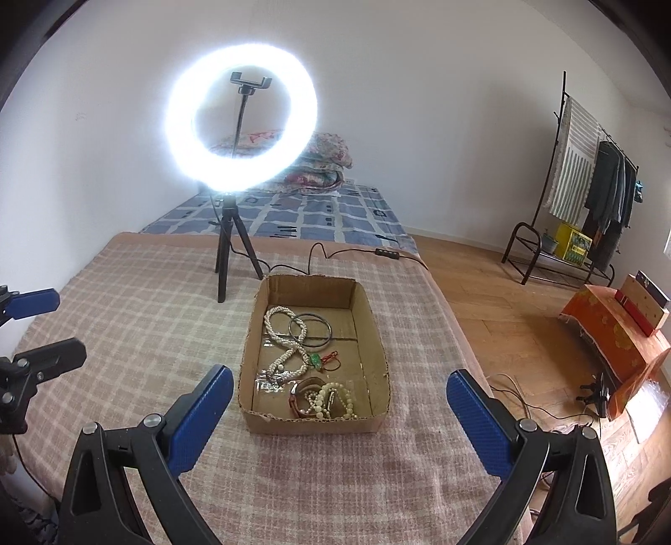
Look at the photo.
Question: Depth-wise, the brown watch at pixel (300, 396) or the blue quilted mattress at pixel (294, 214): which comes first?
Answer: The brown watch.

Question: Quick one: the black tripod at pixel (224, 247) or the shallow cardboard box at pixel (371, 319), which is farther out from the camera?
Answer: The black tripod.

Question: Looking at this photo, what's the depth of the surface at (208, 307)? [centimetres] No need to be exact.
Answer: 44 centimetres.

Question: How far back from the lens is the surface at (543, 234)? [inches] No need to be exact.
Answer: 56 inches.

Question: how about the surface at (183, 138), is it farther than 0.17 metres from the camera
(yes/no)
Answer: Yes.

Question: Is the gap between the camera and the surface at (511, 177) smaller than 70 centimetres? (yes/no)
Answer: No.

